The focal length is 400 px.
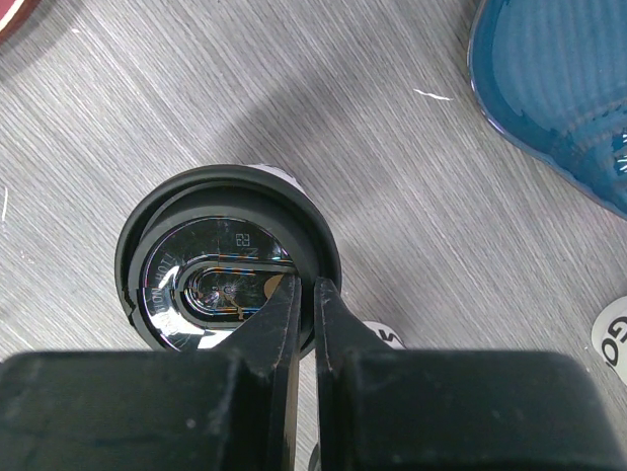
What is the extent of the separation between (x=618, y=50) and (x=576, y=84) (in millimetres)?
28

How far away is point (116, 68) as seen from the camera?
24.2 cm

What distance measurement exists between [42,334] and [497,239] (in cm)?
34.6

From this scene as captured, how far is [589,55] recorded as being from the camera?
237 mm

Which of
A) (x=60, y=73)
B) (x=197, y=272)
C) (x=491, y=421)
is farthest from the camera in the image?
(x=60, y=73)

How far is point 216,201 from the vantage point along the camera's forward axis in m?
0.135

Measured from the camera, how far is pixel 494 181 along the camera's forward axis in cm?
26.9

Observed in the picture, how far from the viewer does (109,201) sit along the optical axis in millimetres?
268

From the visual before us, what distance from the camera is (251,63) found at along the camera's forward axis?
0.243 metres

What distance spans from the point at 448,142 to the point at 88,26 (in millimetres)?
233

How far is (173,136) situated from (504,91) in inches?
8.12

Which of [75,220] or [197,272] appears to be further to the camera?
[75,220]

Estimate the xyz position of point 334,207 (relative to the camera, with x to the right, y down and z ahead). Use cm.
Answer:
(1.5, -1.9, 27.2)

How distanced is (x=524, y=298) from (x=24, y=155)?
0.364 m

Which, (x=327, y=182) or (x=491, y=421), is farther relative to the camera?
(x=327, y=182)

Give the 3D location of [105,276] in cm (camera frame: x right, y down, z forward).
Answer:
(-15.0, 2.9, 28.5)

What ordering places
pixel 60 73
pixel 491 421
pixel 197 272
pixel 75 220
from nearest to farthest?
pixel 491 421, pixel 197 272, pixel 60 73, pixel 75 220

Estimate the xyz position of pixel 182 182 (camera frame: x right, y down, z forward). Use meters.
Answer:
(-0.047, -0.019, 0.142)

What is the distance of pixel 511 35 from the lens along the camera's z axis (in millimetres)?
230

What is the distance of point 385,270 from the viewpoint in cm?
28.8

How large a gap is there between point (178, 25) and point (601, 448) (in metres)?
0.270

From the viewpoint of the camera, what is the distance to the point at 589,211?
27.7 cm
